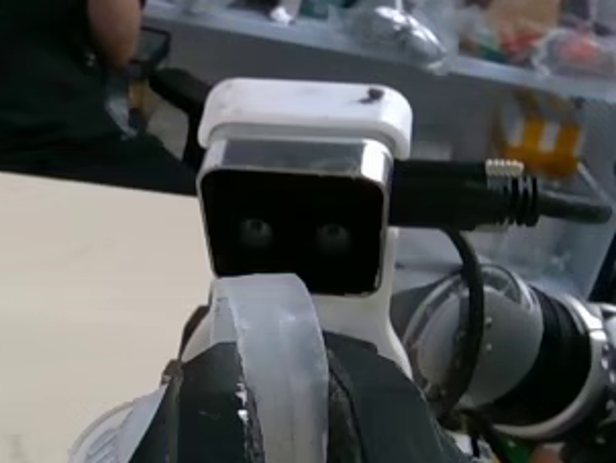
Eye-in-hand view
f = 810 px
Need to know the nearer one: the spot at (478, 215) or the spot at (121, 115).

the spot at (478, 215)

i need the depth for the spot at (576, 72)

1503 millimeters

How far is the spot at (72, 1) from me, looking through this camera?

1011 millimeters

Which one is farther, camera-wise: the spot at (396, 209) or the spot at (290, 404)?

the spot at (396, 209)

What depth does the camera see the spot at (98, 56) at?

1064 millimeters

